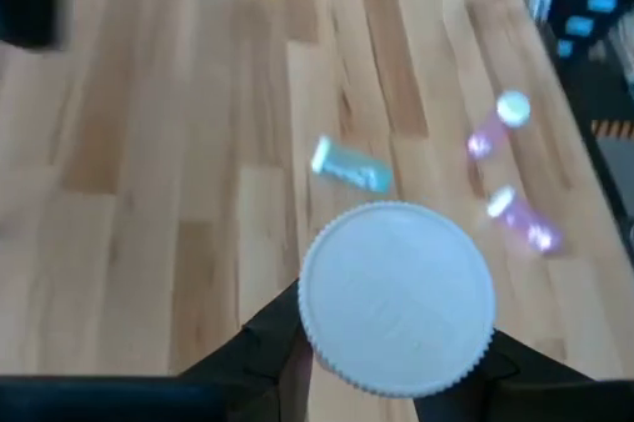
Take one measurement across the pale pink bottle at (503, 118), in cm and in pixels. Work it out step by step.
Real size ≈ 6.7 cm
Edge pixels: (469, 152), (526, 96)
Size in the image = √((526 − 469)² + (152 − 96)²) = 80 px
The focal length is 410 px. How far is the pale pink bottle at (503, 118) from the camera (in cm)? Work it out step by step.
Distance = focal length × real size / size in the image = 410 × 6.7 / 80 = 34.3 cm
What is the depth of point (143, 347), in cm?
25.2
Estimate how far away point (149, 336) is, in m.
0.255
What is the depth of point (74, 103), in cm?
31.1
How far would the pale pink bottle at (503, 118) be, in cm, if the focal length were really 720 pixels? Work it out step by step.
Distance = focal length × real size / size in the image = 720 × 6.7 / 80 = 60.3 cm
